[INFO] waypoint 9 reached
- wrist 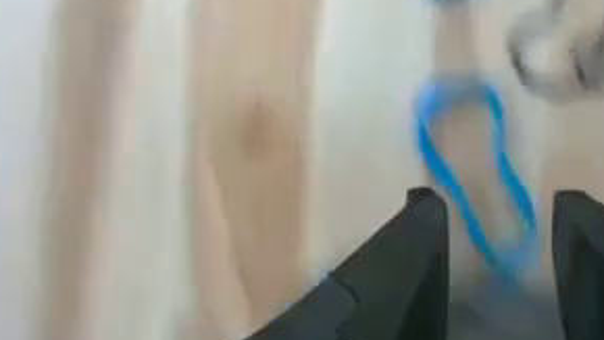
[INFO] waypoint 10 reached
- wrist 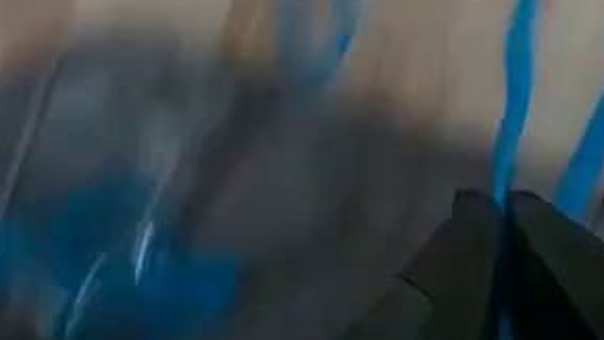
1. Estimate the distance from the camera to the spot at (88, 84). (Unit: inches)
About 8.9 inches
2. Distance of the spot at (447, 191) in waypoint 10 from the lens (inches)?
About 10.9 inches
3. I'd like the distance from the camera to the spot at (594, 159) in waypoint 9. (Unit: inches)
About 10.0 inches
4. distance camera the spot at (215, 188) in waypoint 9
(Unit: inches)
About 9.9 inches
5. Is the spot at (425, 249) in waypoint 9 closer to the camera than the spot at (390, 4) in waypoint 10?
Yes
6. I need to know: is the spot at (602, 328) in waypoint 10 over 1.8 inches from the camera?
Yes
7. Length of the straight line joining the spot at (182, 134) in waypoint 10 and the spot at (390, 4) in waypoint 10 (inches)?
About 3.4 inches
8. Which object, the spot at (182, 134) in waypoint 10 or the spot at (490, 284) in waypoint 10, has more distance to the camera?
The spot at (182, 134) in waypoint 10
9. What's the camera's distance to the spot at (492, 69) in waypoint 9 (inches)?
About 9.9 inches
